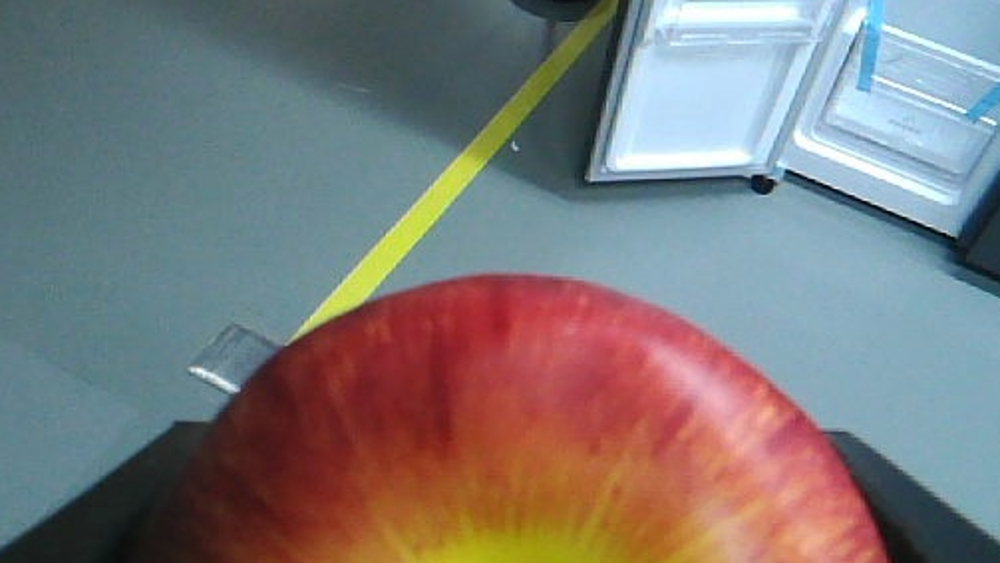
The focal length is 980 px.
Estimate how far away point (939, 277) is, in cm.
181.0
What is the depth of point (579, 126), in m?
2.000
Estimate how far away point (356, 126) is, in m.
1.931
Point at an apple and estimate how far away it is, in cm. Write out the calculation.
Pixel: (501, 522)
Edge pixels: (150, 518), (869, 518)
Size in pixels = 869 - 150 = 719 px
Physical size ≈ 6.7 cm
Depth = focal length · physical size / size in pixels = 980 · 6.7 / 719 = 9.1 cm
